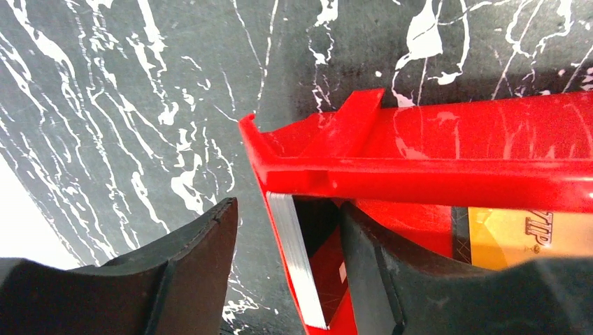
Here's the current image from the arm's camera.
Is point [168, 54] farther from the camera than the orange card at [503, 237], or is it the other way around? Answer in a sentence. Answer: Point [168, 54] is more distant.
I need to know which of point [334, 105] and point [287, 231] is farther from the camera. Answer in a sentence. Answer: I'd go with point [334, 105].
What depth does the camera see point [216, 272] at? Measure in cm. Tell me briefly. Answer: Approximately 11.1 cm.
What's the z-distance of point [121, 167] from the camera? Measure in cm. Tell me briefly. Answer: Close to 25.1 cm.
